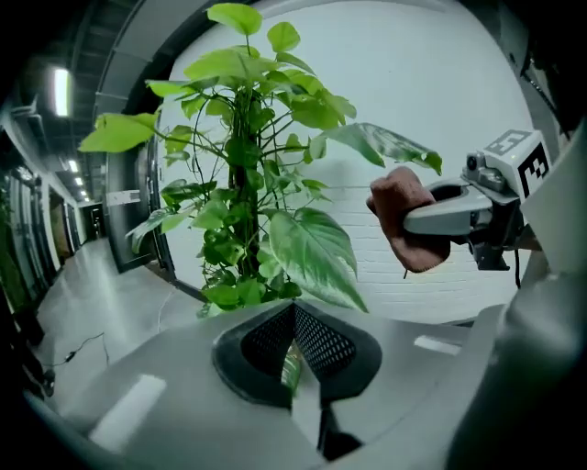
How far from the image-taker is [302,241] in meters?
0.226

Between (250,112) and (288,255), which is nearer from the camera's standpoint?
(288,255)

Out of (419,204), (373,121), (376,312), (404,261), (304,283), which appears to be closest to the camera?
(419,204)

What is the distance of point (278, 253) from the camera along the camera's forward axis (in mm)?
212

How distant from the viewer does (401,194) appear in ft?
0.368

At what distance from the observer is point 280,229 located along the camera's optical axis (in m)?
0.237

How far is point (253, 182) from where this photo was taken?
0.319 metres

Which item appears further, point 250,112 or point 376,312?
point 376,312

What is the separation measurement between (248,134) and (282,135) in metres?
0.408

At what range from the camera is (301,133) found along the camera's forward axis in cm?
61.4

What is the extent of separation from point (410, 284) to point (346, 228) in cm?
51.7

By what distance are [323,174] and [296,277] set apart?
1.889 feet

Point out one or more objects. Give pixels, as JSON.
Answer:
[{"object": "leaf", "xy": [290, 364]}]

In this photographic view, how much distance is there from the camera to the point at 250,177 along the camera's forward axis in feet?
1.044

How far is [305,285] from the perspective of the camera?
0.194 m

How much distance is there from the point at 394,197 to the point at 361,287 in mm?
761

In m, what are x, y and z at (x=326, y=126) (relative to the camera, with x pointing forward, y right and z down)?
(0.331, 0.091, -0.302)

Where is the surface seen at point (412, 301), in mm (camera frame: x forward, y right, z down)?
(647, 727, 423)
